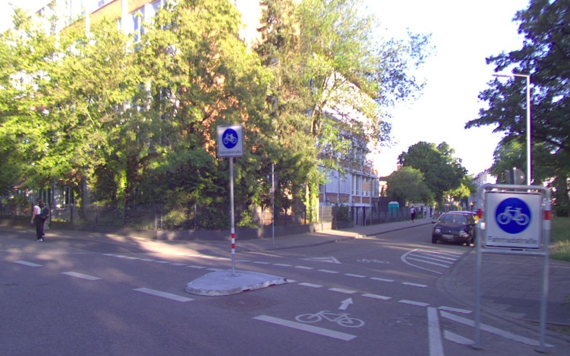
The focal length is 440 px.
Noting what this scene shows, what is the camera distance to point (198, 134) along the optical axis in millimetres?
21884

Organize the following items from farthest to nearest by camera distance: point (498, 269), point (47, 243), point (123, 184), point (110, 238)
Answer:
point (123, 184)
point (110, 238)
point (47, 243)
point (498, 269)

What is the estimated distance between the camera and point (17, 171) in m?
21.0

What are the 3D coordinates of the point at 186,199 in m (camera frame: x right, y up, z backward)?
(-4.63, -0.95, -20.16)

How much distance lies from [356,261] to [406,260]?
175cm

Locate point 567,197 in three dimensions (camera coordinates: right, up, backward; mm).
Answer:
(31310, -2129, -51016)

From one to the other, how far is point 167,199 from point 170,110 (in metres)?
4.99

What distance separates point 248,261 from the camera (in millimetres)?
12149

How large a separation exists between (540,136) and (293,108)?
1796 cm

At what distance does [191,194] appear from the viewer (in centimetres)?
1774

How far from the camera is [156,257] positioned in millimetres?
12686

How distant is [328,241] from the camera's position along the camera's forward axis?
67.0 ft

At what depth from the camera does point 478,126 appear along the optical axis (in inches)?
1254

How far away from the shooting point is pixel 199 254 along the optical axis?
14.3 meters

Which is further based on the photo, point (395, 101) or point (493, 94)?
point (493, 94)

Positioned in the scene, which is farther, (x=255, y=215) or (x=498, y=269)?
(x=255, y=215)

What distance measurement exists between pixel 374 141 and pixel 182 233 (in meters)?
14.2

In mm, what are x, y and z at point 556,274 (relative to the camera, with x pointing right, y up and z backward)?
(6125, -2138, -10303)

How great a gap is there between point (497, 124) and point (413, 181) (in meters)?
41.5

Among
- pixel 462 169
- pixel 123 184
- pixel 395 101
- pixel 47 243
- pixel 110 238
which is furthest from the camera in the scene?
pixel 462 169

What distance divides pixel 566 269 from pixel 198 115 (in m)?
13.1

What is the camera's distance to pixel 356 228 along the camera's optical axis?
107 feet

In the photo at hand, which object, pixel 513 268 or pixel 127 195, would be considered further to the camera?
pixel 127 195
